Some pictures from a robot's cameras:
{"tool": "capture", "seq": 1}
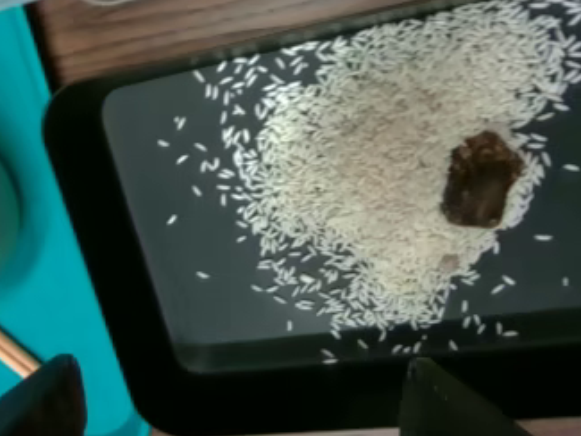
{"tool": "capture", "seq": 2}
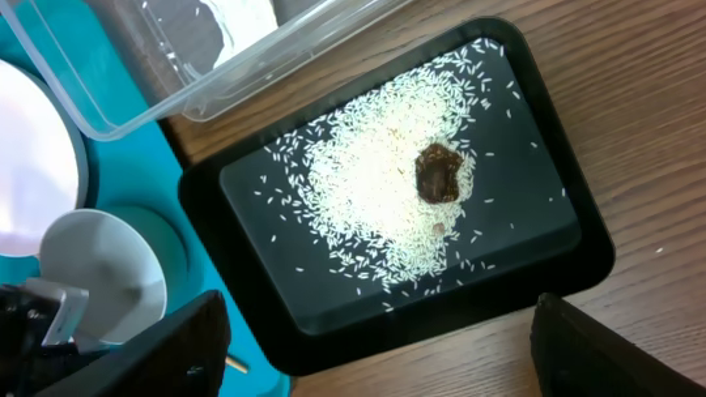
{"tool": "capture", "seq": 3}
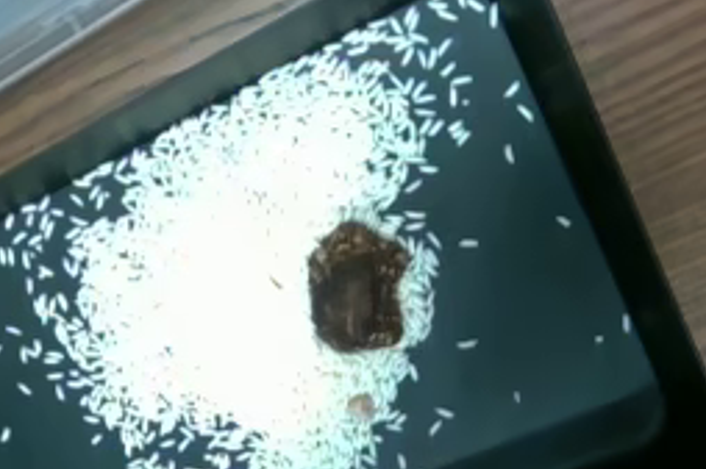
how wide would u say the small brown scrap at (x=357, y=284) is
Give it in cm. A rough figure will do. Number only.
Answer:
3
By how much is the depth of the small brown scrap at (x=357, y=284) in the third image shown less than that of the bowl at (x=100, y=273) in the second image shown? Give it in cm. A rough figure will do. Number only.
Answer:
7
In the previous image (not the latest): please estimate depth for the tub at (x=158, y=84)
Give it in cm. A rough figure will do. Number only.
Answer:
34
